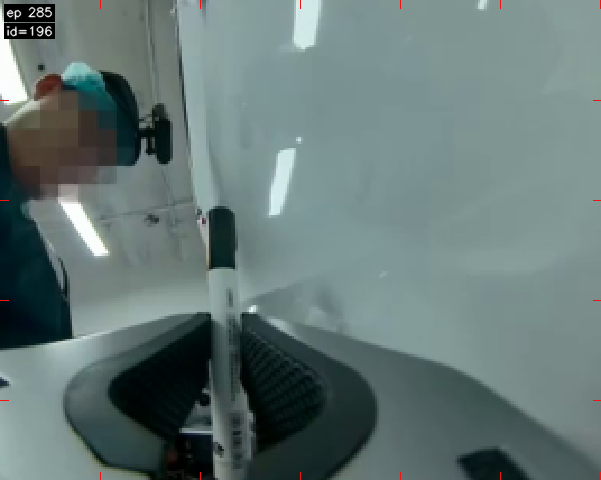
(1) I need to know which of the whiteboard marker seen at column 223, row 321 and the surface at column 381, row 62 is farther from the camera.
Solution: whiteboard marker seen at column 223, row 321
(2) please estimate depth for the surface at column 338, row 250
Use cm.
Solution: 13
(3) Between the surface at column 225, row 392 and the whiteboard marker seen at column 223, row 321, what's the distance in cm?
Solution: 4
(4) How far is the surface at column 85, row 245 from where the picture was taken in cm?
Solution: 225
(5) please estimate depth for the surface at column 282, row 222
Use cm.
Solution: 19
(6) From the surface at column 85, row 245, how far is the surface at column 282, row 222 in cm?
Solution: 343
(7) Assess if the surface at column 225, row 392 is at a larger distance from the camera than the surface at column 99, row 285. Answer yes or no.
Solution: No
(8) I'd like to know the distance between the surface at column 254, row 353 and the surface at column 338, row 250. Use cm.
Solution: 7
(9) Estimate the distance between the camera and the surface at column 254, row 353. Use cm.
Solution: 10
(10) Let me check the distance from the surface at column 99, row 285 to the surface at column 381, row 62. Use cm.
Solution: 434
